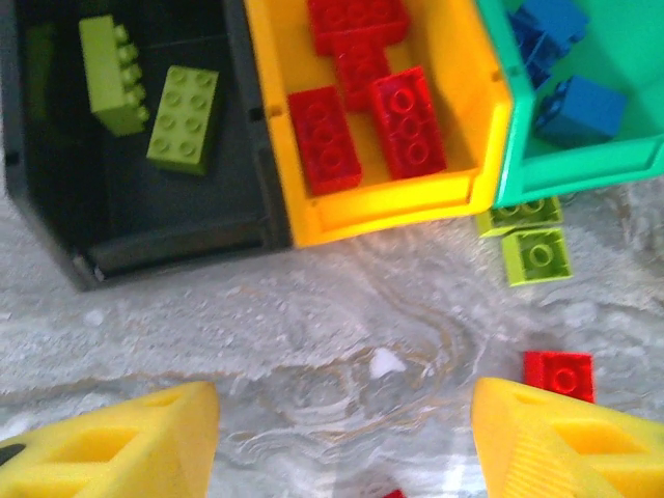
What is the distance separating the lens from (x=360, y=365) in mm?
250

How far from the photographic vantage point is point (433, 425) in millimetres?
245

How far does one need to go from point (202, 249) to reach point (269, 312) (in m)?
0.059

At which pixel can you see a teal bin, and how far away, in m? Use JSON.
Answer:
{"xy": [612, 156], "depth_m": 0.244}

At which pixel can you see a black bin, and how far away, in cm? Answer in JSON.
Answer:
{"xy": [125, 222], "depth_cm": 25.6}

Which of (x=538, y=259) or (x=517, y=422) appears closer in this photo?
(x=517, y=422)

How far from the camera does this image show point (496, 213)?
0.255m

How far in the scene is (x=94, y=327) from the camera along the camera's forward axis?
245mm

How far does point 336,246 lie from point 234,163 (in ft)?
0.285

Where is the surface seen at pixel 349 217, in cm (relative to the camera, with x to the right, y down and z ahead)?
(0.7, -1.8, 22.9)

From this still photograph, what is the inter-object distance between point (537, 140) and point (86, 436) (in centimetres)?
30.6

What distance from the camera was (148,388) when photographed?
0.241 meters

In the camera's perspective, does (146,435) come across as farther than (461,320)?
No

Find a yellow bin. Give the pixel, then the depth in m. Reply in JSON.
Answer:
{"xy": [457, 104], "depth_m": 0.240}

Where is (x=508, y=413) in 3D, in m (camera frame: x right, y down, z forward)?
(0.031, 0.030, 0.073)

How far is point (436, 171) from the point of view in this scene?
253mm

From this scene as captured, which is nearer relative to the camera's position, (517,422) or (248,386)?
(517,422)

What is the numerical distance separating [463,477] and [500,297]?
0.112 m

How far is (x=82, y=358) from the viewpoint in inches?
9.47

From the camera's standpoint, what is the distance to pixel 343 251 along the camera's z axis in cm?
26.4
